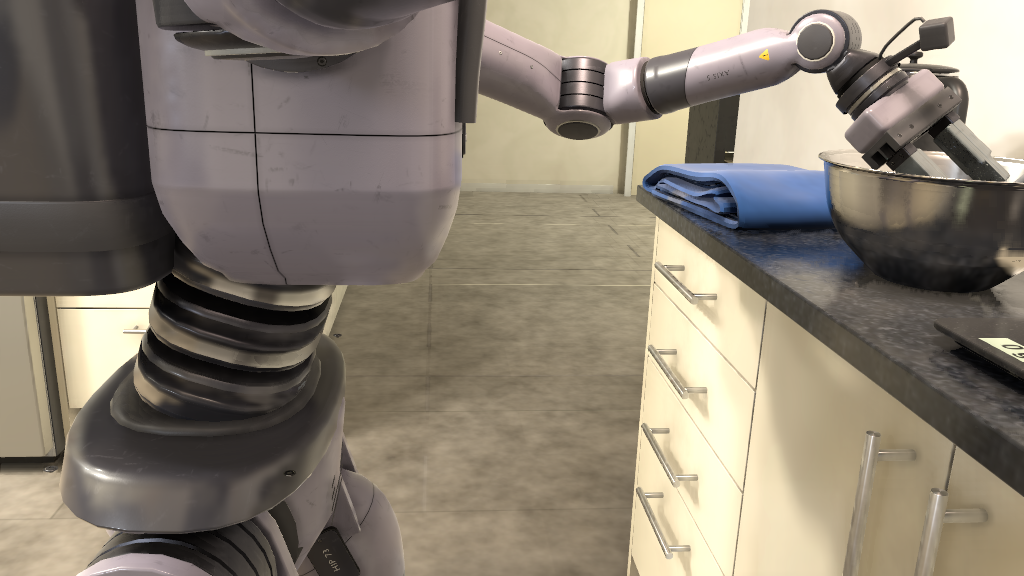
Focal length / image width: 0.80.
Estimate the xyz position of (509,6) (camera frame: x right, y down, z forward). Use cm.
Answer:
(-1.9, -219.4, 641.0)

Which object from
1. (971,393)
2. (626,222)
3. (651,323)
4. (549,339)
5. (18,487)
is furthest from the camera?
(626,222)

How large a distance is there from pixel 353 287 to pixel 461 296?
1.760 ft

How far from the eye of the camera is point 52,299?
2150 mm

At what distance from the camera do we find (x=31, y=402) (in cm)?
211.1

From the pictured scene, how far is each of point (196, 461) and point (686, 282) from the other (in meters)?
0.917

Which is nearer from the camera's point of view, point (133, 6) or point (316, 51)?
point (316, 51)

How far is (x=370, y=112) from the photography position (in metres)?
0.458

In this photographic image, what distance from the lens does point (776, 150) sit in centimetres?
236.4

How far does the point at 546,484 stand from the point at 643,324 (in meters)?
1.479

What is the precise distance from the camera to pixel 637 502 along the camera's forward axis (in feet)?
5.312

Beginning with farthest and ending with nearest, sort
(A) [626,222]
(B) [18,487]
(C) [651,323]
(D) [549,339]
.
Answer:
(A) [626,222]
(D) [549,339]
(B) [18,487]
(C) [651,323]

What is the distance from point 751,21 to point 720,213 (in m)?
1.669

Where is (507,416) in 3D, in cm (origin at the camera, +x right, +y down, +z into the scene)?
(-1.4, 41.1, 263.0)

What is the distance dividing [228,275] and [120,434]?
0.458 feet

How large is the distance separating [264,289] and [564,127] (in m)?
0.520

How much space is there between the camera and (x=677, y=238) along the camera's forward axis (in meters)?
1.362

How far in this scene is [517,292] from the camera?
13.074 feet

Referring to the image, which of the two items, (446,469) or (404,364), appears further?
(404,364)

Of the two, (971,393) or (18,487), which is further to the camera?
(18,487)

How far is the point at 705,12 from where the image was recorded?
6.450 m

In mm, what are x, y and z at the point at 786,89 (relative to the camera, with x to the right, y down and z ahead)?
(767, -555, 2299)

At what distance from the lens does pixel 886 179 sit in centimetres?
78.5
